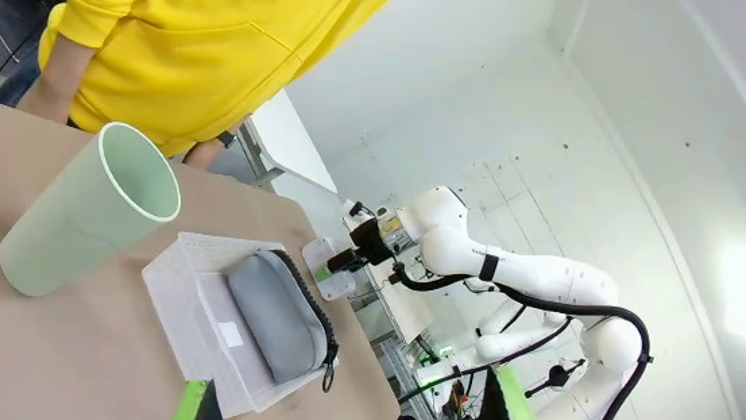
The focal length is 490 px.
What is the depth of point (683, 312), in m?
2.563
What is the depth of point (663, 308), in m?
2.634
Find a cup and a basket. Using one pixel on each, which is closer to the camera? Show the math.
Cup: at (115, 193), depth: about 31.7 cm
Basket: at (211, 339), depth: about 50.2 cm
Compare the depths: 31.7 < 50.2
Answer: cup
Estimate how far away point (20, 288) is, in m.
0.374
